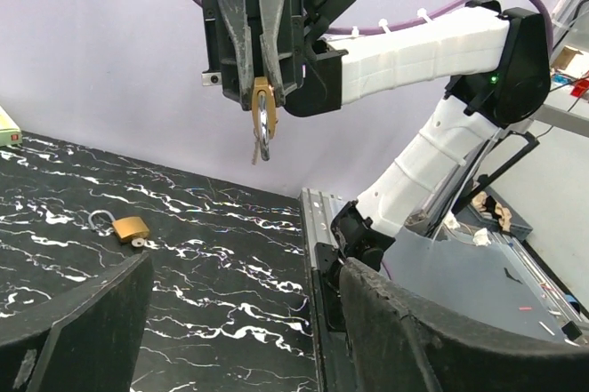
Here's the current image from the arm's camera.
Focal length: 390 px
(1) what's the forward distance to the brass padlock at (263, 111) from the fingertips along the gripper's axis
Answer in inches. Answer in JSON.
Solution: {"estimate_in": 4.0}
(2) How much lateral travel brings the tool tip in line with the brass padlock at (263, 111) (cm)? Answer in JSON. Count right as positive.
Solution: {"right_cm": 1.0}
